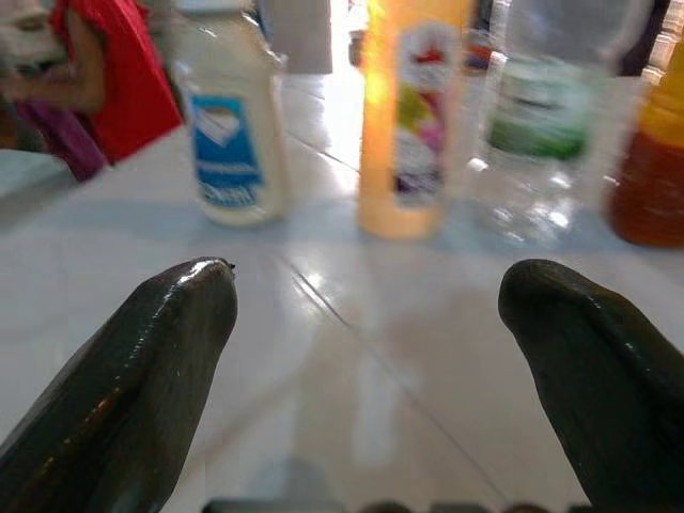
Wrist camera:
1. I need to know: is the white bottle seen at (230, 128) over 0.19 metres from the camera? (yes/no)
yes
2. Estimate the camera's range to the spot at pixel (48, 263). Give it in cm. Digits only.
25.5
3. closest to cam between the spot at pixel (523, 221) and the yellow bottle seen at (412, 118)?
yellow bottle seen at (412, 118)
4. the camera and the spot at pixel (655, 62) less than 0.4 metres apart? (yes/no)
yes
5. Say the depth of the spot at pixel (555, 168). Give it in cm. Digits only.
24.8
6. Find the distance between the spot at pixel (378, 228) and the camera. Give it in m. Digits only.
0.272
